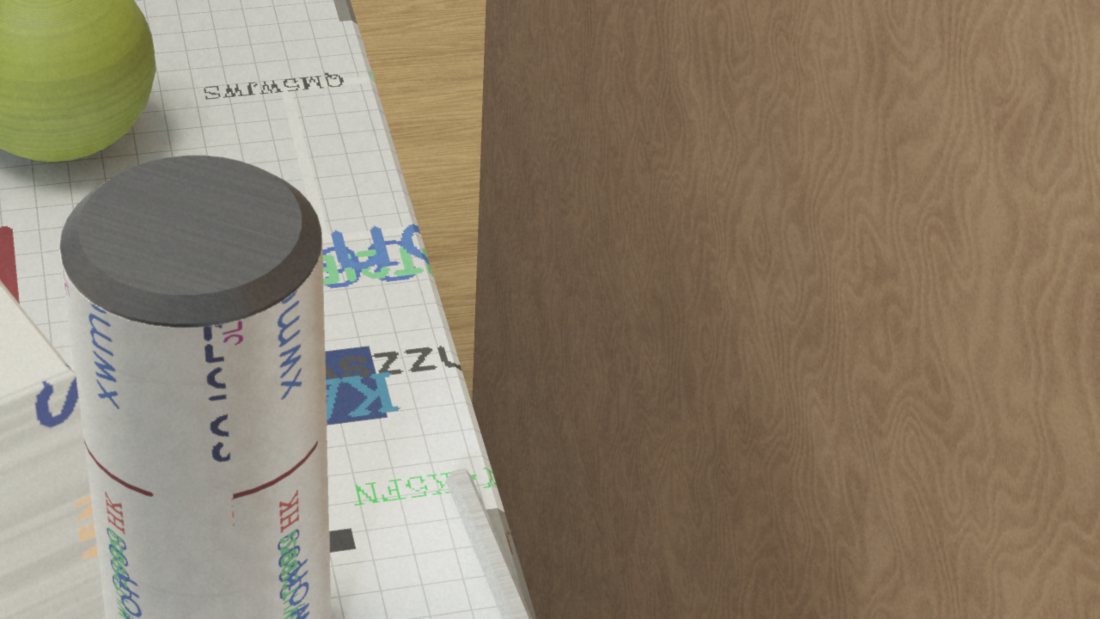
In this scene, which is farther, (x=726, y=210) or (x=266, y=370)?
(x=726, y=210)

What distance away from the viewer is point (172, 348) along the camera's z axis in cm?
45.0

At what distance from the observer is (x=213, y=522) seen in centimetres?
48.3

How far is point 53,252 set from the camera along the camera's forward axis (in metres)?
0.660

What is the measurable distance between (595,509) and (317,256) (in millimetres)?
739

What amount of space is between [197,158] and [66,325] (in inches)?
6.82

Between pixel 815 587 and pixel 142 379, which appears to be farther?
pixel 815 587

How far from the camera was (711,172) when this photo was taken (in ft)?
2.974

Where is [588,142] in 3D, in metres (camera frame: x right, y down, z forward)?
(0.019, -0.081, 1.108)

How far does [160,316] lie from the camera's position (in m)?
0.446

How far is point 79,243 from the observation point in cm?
45.6

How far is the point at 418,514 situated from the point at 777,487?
305mm

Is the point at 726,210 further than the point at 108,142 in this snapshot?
Yes

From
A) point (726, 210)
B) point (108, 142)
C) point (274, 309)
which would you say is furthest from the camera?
point (726, 210)

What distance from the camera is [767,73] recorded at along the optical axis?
32.31 inches

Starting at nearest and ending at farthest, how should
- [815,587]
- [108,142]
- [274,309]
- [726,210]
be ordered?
[274,309]
[108,142]
[815,587]
[726,210]

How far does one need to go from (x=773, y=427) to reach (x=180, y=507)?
1.370ft

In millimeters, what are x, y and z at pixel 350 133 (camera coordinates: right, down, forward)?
(-62, -55, 710)

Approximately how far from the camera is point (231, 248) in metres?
0.457

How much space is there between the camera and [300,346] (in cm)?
46.7

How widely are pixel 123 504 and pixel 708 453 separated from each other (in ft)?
1.641

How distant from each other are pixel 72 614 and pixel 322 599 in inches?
6.88

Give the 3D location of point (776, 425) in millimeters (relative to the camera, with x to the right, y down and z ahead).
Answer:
(85, 44, 861)
